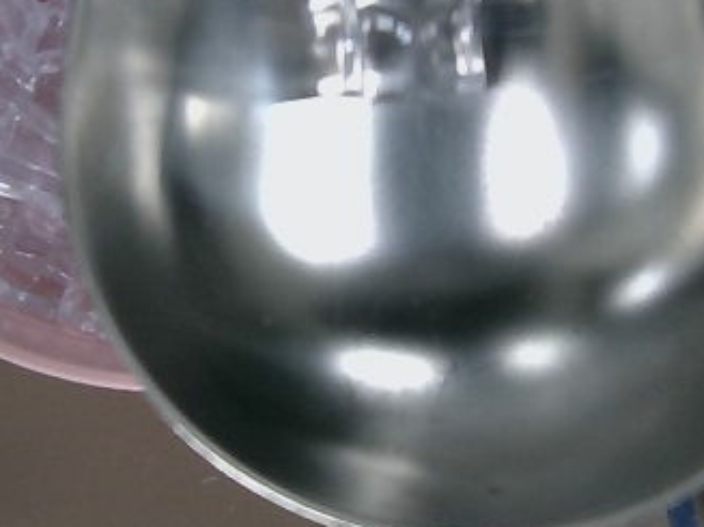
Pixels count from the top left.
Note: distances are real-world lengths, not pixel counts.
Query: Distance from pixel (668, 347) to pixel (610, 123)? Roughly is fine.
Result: Around 3 centimeters, point to point.
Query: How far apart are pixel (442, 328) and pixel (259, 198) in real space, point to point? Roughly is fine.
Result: 3 centimeters or so.
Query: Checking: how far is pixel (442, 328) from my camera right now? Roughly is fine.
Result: 14 centimeters, roughly.
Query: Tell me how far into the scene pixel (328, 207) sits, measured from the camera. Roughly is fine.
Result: It's roughly 15 centimeters from the lens.
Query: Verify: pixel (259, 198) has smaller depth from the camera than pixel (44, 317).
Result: Yes
